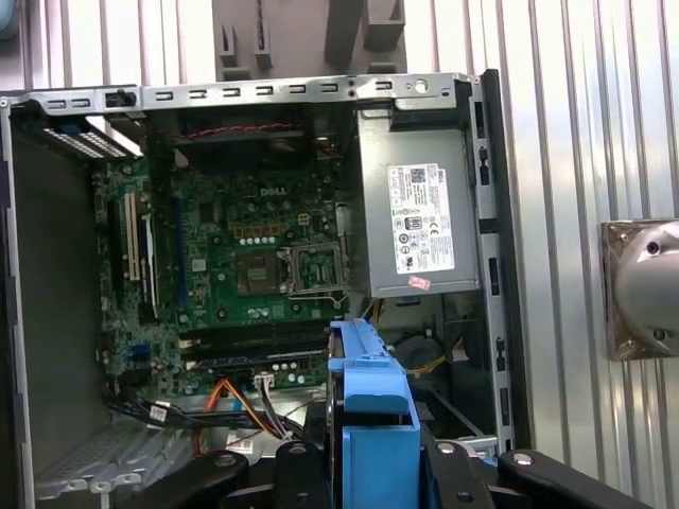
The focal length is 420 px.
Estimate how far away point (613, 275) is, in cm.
47.3
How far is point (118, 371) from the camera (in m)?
0.416
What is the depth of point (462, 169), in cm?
30.6
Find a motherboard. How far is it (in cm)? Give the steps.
Pixel: (223, 267)
Endpoints: (101, 279), (344, 270)
Size in the image = √((344 - 101)² + (279 - 270)²) = 243 px
Real size ≈ 24.4 cm
Depth = focal length · real size / size in the image = 420 · 24.4 / 243 = 42.2 cm
